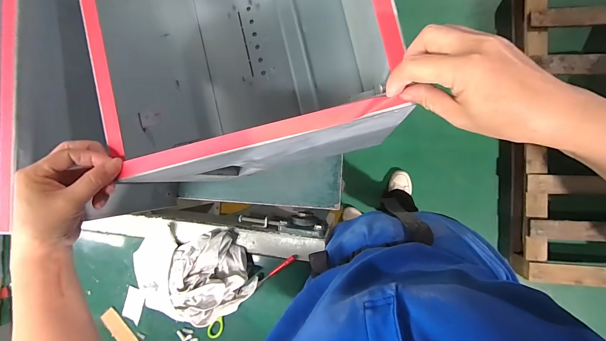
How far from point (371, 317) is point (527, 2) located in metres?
1.39

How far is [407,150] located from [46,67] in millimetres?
1134

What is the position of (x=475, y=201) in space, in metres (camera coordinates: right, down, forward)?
(0.692, 0.126, 1.191)

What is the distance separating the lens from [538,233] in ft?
3.49

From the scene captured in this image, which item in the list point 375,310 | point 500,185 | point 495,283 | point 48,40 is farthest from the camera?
point 500,185

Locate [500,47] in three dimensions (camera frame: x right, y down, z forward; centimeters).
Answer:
(12.8, -8.0, 19.3)

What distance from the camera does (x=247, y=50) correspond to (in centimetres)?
60.6

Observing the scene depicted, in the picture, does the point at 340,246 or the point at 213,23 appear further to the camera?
the point at 213,23

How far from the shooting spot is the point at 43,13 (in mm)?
359

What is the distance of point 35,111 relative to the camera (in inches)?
13.53

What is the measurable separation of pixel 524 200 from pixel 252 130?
122.9 cm

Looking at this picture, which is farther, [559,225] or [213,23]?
[559,225]

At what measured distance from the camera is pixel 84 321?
0.29 meters

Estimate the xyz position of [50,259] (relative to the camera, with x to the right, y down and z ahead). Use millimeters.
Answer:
(-223, 79, 263)

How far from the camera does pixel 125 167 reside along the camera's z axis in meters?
0.30

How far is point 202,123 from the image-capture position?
54.3cm

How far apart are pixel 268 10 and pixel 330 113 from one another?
0.44 metres

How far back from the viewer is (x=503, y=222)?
118.3 cm

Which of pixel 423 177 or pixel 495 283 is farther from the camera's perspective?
pixel 423 177

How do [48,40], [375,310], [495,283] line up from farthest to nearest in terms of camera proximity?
[48,40] → [495,283] → [375,310]

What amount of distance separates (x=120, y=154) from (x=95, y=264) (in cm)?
48.1

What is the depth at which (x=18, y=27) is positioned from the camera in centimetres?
32.7

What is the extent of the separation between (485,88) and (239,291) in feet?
1.79
